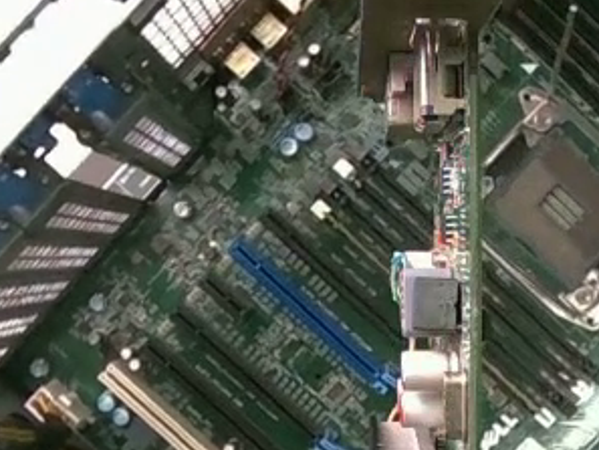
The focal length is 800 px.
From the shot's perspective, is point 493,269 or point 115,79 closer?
point 115,79

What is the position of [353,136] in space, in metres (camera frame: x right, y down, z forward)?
(0.026, -0.041, 0.374)

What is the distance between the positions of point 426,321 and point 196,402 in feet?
0.846

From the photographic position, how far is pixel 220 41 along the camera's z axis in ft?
1.163

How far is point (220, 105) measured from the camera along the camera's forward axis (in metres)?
0.378

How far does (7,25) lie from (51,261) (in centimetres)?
14.3

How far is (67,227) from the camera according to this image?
1.008ft

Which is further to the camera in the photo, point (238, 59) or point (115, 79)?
point (238, 59)

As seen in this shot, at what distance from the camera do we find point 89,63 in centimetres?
26.3

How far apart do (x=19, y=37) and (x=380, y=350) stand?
0.233 meters

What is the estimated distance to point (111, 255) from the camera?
1.246 feet

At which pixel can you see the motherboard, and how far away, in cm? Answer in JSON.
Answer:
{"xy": [234, 257], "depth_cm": 36.6}

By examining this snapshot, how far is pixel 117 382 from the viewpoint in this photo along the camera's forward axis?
0.364 metres

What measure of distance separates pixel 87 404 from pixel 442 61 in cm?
30.1

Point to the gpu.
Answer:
(444, 340)

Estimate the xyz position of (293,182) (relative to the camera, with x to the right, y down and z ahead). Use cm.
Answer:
(-0.2, -1.9, 37.5)

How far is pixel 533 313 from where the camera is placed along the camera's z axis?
0.363 meters

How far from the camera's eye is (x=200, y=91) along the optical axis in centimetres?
36.4
